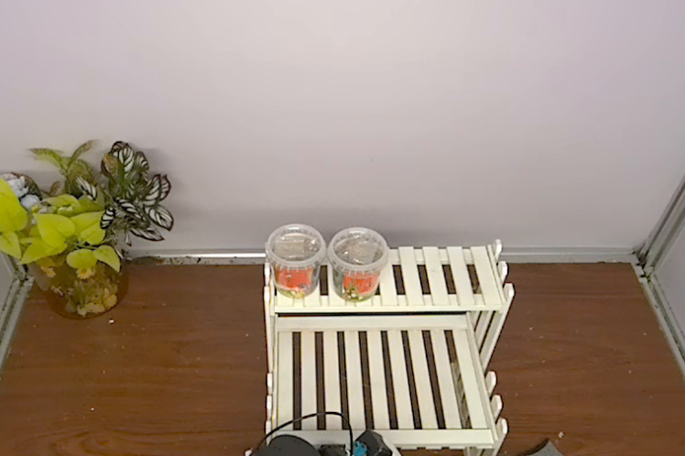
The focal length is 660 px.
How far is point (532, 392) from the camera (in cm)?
105.4
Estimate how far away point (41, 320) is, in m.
1.16
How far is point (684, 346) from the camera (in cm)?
116.5
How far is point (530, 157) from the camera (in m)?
1.10
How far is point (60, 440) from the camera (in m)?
1.00
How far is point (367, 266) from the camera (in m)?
0.75
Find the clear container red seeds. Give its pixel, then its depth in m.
(296, 251), 0.768 m
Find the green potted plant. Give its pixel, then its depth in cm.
(72, 231), 97.8 cm
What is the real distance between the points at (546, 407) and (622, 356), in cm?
17.4
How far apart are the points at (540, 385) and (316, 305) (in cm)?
47.3
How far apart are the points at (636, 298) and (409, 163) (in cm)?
48.9
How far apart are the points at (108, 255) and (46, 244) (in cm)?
9.1
